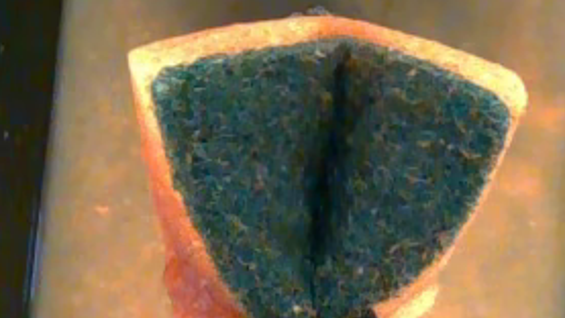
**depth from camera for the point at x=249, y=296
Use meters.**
About 0.083 meters

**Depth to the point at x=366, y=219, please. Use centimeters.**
About 8.5 centimeters

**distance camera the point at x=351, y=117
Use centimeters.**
About 8.7 centimeters

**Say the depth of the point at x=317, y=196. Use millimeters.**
About 89 millimeters

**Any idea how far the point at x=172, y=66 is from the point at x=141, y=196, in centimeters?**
About 13.2 centimeters

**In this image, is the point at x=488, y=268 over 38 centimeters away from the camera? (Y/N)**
N

